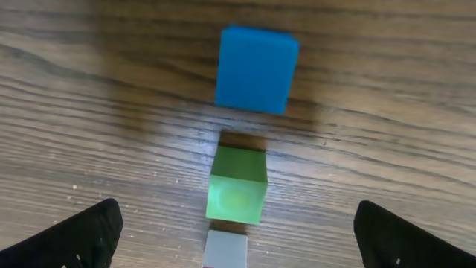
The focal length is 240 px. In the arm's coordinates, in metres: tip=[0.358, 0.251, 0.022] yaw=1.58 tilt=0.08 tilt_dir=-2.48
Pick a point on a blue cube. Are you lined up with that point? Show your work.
Blue cube: pixel (258, 51)
Spot straight below the gripper: (239, 195)
Gap right in the picture ≈ 0.006 m
Gap up in the picture ≈ 0.061 m
Picture right, in the arm's axes = (cos(yaw), sin(yaw)) = (cos(1.58), sin(1.58)) = (-0.009, 1.000)
Picture up, in the arm's axes = (-sin(yaw), cos(yaw)) = (-1.000, -0.009)
Move = gap right × picture right + gap up × picture up = 0.006 × (-0.009, 1.000) + 0.061 × (-1.000, -0.009) = (-0.061, 0.005) m
Goal = tip + move = (0.358, 0.251) + (-0.061, 0.005) = (0.297, 0.256) m
Length of the move = √((-0.061)² + 0.005²) = 0.061 m
Lined up (within 0.02 m)? 0.061 ≥ 0.02, so no
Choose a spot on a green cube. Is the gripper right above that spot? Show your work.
Green cube: pixel (239, 176)
Spot straight below the gripper: (239, 195)
Gap right in the picture ≈ 0.000 m
Gap up in the picture ≈ 0.008 m
Picture right, in the arm's axes = (cos(yaw), sin(yaw)) = (cos(1.58), sin(1.58)) = (-0.009, 1.000)
Picture up, in the arm's axes = (-sin(yaw), cos(yaw)) = (-1.000, -0.009)
Move = gap right × picture right + gap up × picture up = 0.000 × (-0.009, 1.000) + 0.008 × (-1.000, -0.009) = (-0.008, 0.000) m
Goal = tip + move = (0.358, 0.251) + (-0.008, 0.000) = (0.350, 0.251) m
Length of the move = √((-0.008)² + 0.000²) = 0.008 m
Lined up (within 0.02 m)? 0.008 < 0.02, so yes
